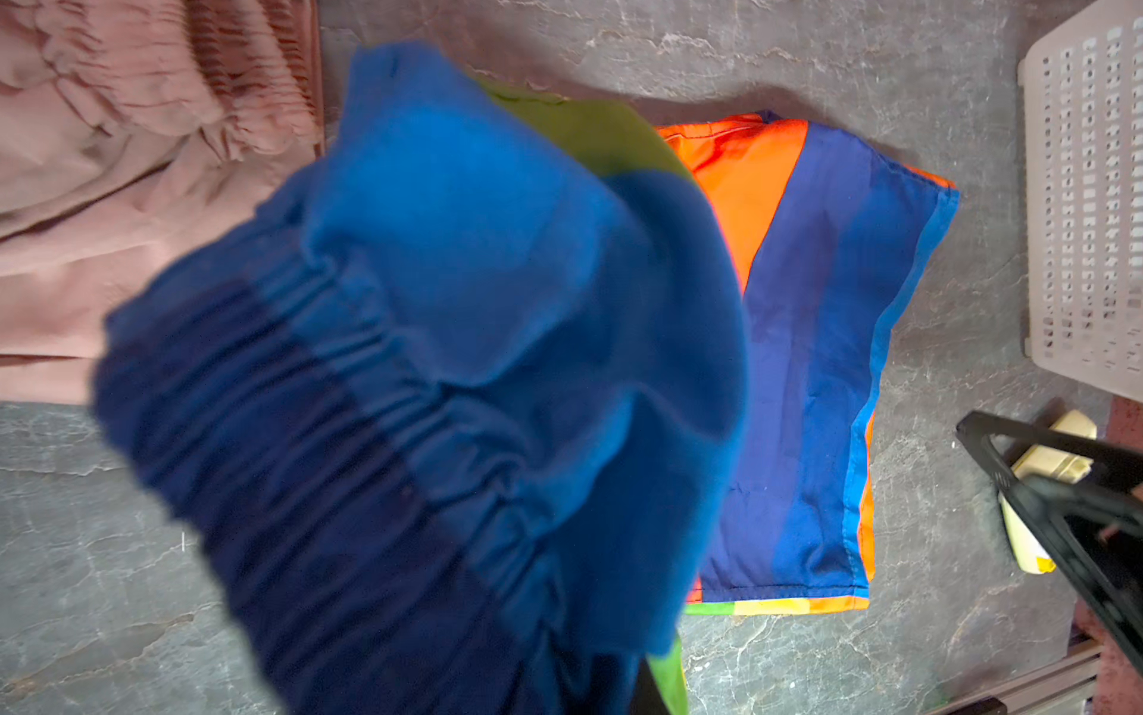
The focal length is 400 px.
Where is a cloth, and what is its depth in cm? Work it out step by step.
Pixel: (835, 221)
Endpoints: (806, 122), (835, 611)
Span in pixels = sqrt((835 - 806)^2 + (611 - 122)^2) = 490 px
Real span ≈ 36.6 cm
Depth = focal length * real span / span in pixels = 400 * 36.6 / 490 = 29.9 cm
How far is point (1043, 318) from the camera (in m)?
0.379
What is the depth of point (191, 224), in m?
0.171
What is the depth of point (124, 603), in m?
0.201
